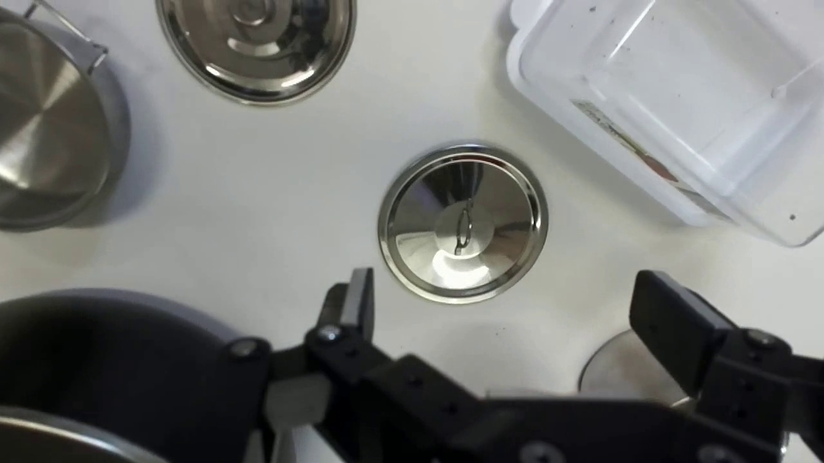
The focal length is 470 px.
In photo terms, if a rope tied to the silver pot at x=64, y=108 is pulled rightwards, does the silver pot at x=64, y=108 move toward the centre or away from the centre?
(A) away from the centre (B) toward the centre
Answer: (B) toward the centre
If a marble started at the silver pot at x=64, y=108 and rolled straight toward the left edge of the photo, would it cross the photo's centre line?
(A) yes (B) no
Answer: (B) no
